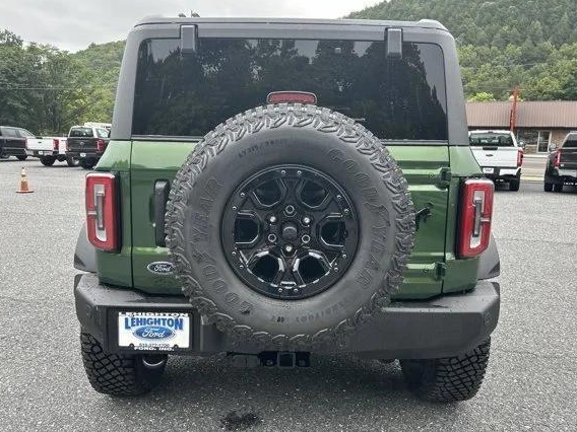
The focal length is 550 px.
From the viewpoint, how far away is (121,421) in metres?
2.82

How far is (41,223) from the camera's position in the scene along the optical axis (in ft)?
30.3

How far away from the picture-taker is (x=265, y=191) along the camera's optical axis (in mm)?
2320

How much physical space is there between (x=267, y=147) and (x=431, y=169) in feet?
2.79

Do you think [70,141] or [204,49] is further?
[70,141]

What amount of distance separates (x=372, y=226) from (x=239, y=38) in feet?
3.87

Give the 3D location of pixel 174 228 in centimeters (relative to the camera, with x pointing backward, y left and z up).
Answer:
(-225, 47, -5)

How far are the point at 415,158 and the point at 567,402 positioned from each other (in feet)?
5.81

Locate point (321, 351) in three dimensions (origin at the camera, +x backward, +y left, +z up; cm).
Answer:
(-243, -15, -60)

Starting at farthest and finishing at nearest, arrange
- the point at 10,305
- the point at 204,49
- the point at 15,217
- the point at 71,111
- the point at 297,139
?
the point at 71,111, the point at 15,217, the point at 10,305, the point at 204,49, the point at 297,139

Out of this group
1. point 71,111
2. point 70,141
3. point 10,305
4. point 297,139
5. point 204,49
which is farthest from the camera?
point 71,111

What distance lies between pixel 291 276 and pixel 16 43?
272 feet

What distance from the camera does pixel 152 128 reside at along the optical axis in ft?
8.75

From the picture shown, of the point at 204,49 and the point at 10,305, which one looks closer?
the point at 204,49

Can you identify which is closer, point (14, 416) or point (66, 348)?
point (14, 416)

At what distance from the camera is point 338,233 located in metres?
2.32

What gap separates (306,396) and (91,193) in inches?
64.7

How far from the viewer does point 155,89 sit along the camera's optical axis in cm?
269

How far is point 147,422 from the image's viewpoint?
2.82 m

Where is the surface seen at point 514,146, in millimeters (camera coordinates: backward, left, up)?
(-15160, -6233, 1919)

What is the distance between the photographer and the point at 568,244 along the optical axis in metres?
8.11

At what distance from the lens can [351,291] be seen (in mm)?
2255

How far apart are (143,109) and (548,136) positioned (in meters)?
61.0
